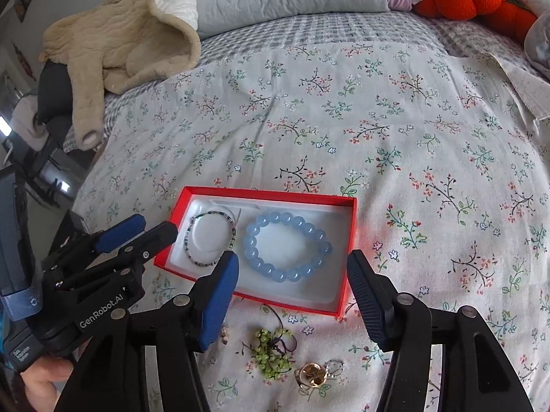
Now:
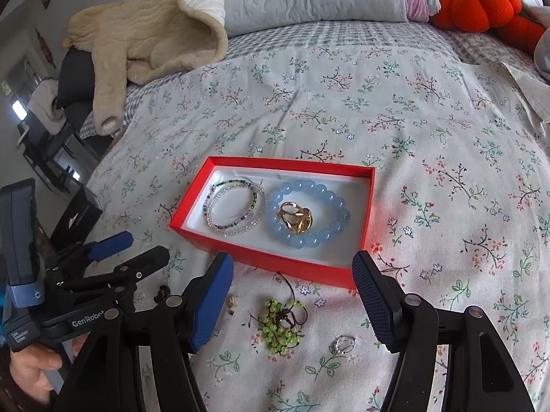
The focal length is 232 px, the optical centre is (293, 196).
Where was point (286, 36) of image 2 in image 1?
[261, 34]
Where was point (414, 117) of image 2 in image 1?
[399, 122]
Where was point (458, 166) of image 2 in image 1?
[447, 177]
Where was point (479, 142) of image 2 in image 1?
[469, 148]
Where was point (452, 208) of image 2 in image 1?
[440, 225]
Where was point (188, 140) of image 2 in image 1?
[166, 158]
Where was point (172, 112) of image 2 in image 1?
[150, 124]
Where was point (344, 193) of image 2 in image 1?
[324, 224]
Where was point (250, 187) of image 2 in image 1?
[228, 219]
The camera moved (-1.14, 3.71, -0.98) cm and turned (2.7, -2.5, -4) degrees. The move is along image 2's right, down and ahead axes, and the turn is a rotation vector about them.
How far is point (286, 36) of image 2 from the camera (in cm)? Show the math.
Same point in image 1: (261, 34)
Lens distortion: too large to triangulate
Depth ≈ 50.5 cm
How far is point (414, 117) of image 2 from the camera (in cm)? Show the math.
Same point in image 1: (399, 122)
Lens distortion: too large to triangulate
Depth ≈ 28.3 cm
